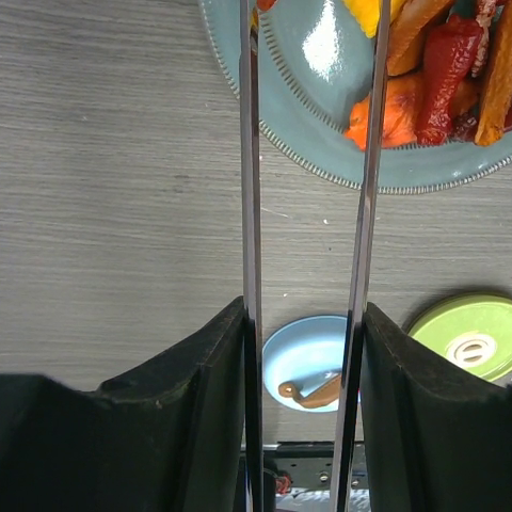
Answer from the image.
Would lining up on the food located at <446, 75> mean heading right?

Yes

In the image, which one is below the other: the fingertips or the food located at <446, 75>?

The fingertips

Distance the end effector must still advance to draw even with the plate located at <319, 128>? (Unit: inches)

4.8

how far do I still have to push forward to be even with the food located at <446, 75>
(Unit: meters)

0.103

